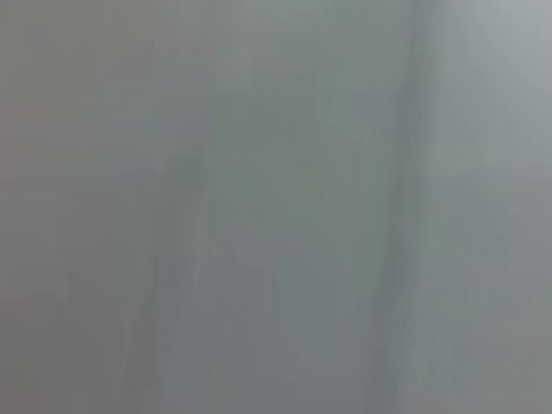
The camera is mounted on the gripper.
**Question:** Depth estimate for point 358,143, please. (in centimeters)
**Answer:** 91.5 centimeters

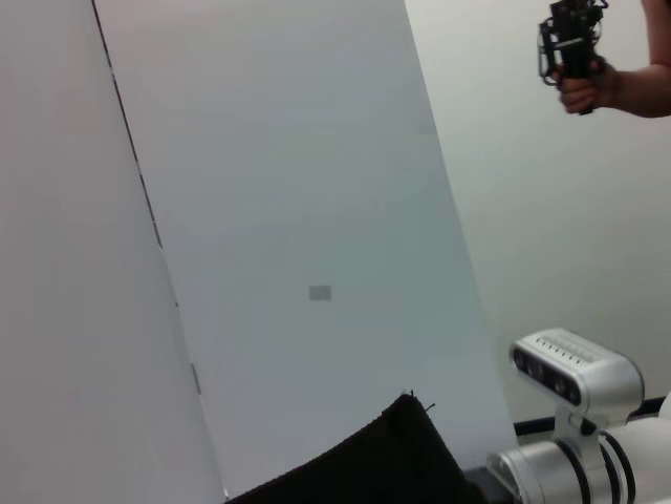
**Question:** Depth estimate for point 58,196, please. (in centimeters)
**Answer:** 67.6 centimeters

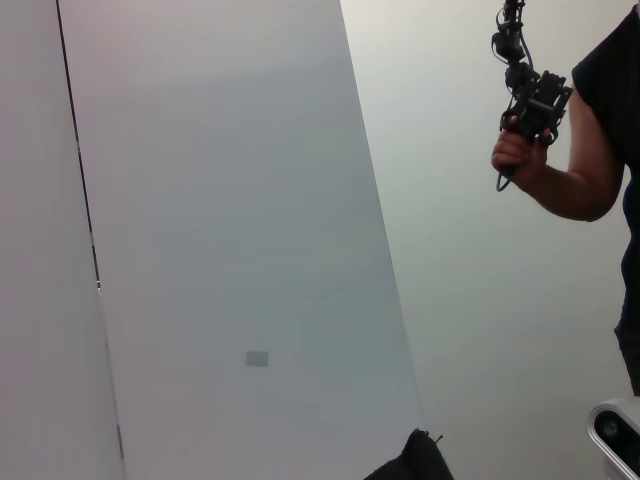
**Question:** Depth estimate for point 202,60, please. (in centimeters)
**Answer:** 84.7 centimeters

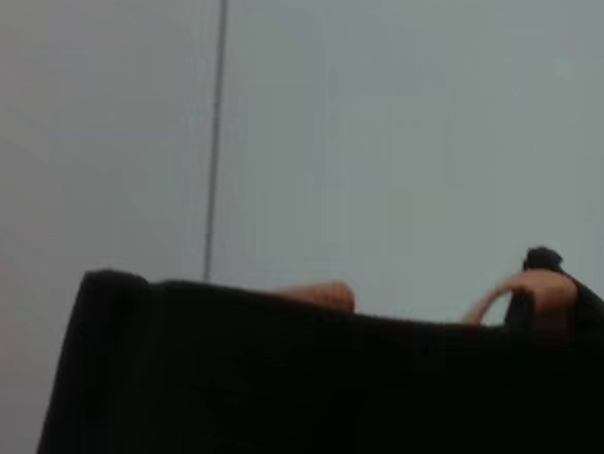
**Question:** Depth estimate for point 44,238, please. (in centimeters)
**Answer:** 49.4 centimeters

